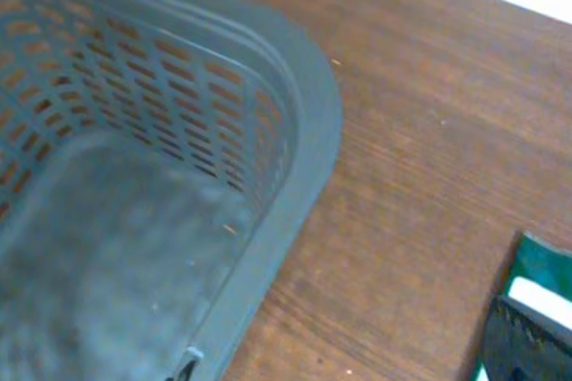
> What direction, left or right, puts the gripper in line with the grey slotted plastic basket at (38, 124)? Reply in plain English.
The grey slotted plastic basket at (38, 124) lies to the gripper's left.
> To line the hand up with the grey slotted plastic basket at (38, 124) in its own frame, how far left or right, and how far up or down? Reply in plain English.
The in-plane displacement from the gripper axis to the grey slotted plastic basket at (38, 124) amounts to 18.7 cm left and 11.7 cm down.
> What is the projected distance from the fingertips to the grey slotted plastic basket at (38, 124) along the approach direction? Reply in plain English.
The grey slotted plastic basket at (38, 124) lies ahead of the gripper tips, along the gripper axis, by 36.9 cm.
